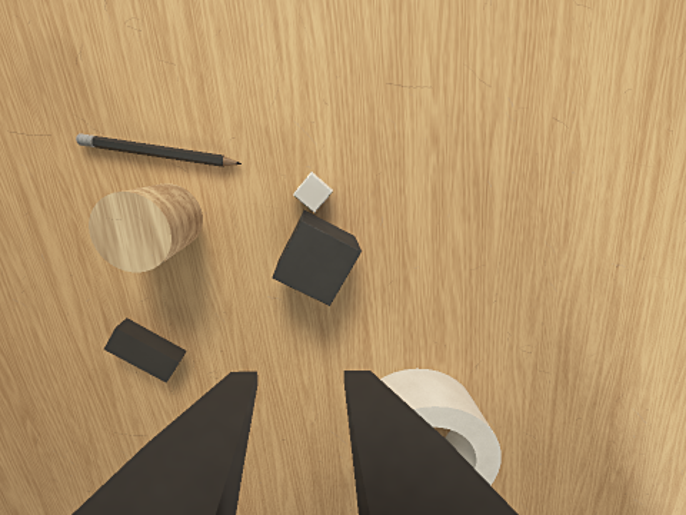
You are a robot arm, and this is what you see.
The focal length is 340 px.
more remote of the point at <115, 199> and the cube at pixel <313, 192>: cube at pixel <313, 192>
more remote of the point at <96, 352> and the block at pixel <317, 258>: point at <96, 352>
more remote of the point at <282, 232> and the cylinder at pixel <145, 225>: point at <282, 232>
more remote of the pencil at pixel <155, 150> and the point at <200, 342>: point at <200, 342>
more remote of the point at <257, 139> and the point at <375, 291>: point at <375, 291>
viewer distance to the point at <393, 218> (cm): 27.1
